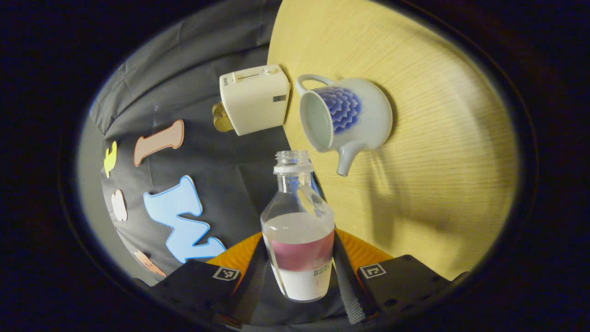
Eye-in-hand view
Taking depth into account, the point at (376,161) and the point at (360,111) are 7.8 centimeters apart.
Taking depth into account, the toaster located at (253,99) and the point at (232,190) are 31.8 centimeters apart.
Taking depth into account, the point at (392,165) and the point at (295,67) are 27.1 centimeters apart.
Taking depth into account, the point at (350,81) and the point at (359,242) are 14.5 centimeters apart.
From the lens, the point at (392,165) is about 11.6 centimeters away.
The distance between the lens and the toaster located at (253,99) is 28.1 centimeters.
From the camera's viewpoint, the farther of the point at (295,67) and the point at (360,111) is the point at (295,67).
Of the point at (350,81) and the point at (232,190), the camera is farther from the point at (232,190).
